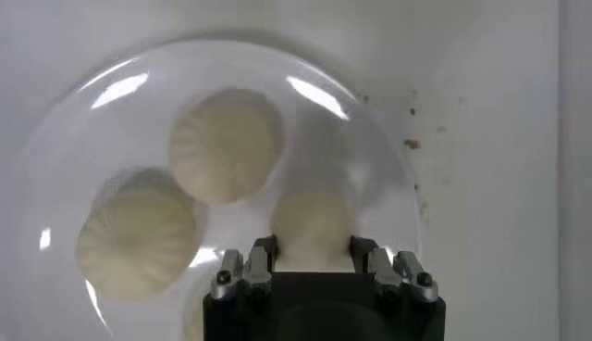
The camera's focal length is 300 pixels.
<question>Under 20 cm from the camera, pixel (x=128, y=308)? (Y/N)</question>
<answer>N</answer>
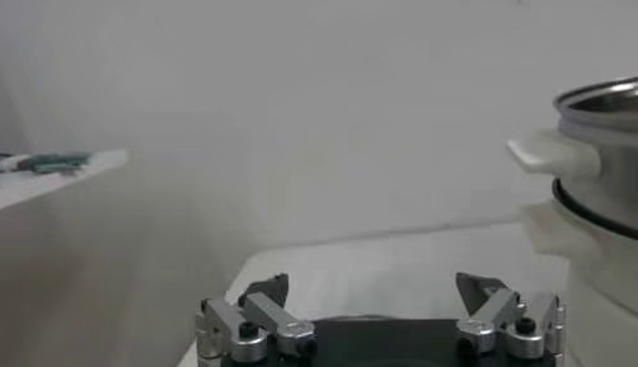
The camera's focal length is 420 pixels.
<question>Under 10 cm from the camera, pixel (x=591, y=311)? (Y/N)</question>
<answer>N</answer>
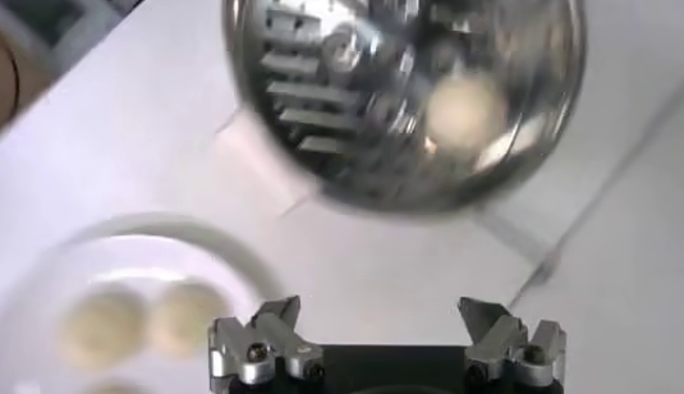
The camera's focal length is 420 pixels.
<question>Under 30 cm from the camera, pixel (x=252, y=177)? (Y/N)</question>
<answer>N</answer>
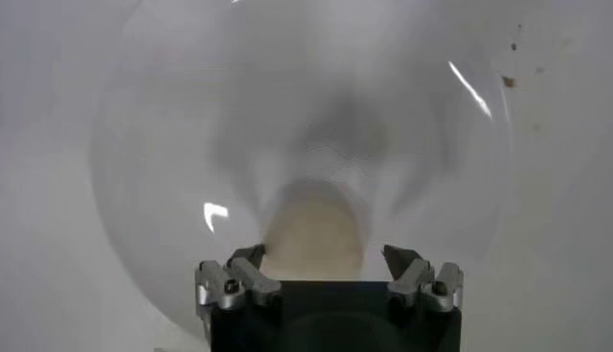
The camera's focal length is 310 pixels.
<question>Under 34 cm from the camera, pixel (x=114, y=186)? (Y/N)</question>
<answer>Y</answer>
